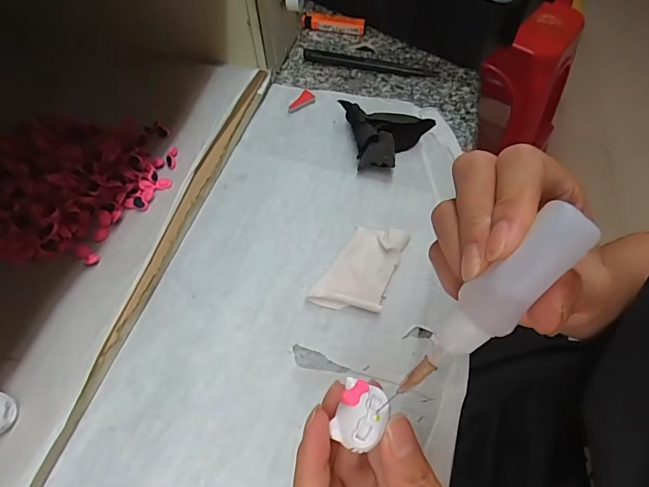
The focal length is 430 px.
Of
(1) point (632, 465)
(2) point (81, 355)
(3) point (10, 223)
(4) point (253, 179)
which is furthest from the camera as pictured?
(4) point (253, 179)

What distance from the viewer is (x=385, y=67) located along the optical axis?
0.50 meters

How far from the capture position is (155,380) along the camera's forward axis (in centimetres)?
29.3

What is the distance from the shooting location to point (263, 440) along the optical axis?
264mm

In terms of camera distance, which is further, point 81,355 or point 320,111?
point 320,111

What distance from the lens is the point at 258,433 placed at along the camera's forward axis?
0.27m

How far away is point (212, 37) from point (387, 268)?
30.7 centimetres

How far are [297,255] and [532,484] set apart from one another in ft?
0.80

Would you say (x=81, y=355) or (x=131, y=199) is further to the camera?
(x=131, y=199)

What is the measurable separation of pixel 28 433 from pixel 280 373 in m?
0.14

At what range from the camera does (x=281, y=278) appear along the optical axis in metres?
0.33

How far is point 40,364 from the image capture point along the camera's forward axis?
0.29 metres

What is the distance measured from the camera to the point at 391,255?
33.2cm

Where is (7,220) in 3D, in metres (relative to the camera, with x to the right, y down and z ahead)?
(-0.225, -0.016, 0.342)

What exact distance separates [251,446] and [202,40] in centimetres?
39.4

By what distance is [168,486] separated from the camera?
0.829 ft

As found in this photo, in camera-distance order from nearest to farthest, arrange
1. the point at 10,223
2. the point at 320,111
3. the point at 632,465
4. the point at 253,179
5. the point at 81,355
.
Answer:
the point at 632,465 → the point at 81,355 → the point at 10,223 → the point at 253,179 → the point at 320,111

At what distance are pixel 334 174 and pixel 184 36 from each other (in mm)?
223

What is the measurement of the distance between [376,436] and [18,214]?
0.31 m

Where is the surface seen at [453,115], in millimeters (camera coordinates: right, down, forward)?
(141, -139, 455)

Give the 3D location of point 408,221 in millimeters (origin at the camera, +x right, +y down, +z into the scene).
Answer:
(71, -19, 357)

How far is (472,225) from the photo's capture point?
0.499ft

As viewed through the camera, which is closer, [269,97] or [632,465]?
[632,465]
